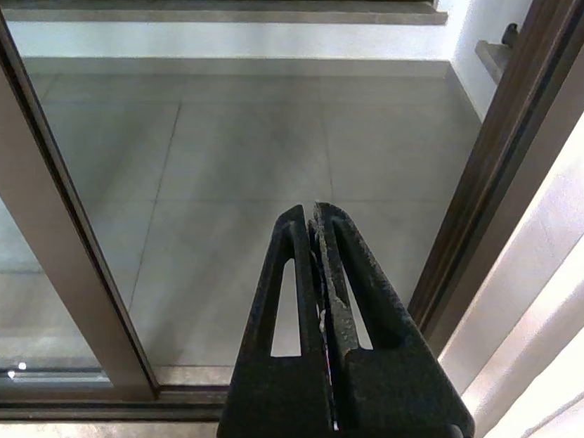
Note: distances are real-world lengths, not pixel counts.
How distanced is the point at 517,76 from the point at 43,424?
1096mm

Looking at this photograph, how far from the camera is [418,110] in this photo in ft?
5.93

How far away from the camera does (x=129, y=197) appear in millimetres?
1448

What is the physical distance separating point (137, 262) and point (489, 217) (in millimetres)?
999

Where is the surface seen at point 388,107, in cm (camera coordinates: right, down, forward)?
(37.8, -43.7, 179.7)

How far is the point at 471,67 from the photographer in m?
1.83

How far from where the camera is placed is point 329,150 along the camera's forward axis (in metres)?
1.62

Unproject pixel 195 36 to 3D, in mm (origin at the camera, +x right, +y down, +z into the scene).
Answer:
(-395, -744, 1851)

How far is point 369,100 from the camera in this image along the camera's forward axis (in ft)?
6.03

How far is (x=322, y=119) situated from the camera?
1.73 m

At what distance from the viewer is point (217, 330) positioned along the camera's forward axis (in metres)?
1.15

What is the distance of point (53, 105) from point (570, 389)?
1.86 metres

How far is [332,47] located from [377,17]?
8.29 inches

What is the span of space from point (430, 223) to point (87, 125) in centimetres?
127.5

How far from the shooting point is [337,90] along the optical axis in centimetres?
188.5

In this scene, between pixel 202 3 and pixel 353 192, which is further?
pixel 202 3

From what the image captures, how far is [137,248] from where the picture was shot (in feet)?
4.32

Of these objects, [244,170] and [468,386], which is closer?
[468,386]

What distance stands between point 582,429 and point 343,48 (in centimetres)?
172.2

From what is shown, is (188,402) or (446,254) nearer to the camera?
(446,254)

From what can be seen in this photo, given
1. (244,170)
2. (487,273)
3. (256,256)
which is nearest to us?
(487,273)

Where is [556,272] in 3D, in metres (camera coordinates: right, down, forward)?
(0.279, 0.057, 0.483)

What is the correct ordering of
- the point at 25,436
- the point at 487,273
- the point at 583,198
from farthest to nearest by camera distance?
the point at 25,436 > the point at 487,273 > the point at 583,198
